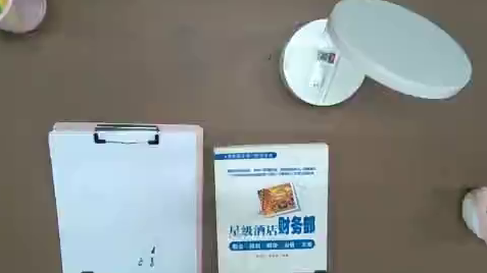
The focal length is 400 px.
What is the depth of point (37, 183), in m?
0.60
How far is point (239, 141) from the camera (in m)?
0.59
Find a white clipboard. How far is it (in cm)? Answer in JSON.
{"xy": [127, 179], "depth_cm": 59.8}
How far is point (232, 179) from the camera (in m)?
0.59
